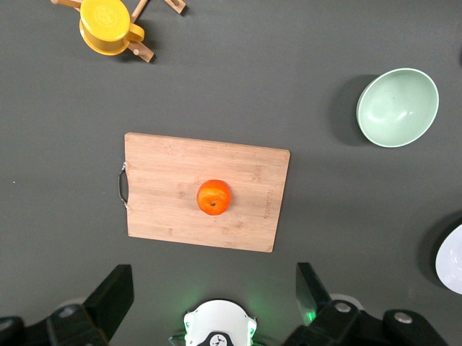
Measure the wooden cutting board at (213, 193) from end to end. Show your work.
Physical size ~ 32.6 cm
Opposite edges: (128, 184), (281, 201)
Size in pixels = sqrt((281 - 128)**2 + (201 - 184)**2) = 154 px
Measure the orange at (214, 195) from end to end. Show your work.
Physical size ~ 7.0 cm
Opposite edges: (206, 213), (222, 181)
Size in pixels = sqrt((222 - 206)**2 + (213 - 181)**2) = 36 px
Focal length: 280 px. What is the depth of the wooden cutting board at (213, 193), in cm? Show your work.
Distance = focal length * physical size / size in pixels = 280 * 32.6 / 154 = 59.3 cm
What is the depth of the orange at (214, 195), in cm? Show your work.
Distance = focal length * physical size / size in pixels = 280 * 7.0 / 36 = 54.4 cm
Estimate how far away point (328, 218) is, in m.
0.610
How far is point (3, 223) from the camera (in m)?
0.646
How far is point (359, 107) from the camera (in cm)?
49.0
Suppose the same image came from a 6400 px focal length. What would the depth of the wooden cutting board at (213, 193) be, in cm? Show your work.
Distance = focal length * physical size / size in pixels = 6400 * 32.6 / 154 = 1354.8 cm
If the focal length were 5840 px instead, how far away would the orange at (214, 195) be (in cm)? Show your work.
Distance = focal length * physical size / size in pixels = 5840 * 7.0 / 36 = 1135.6 cm
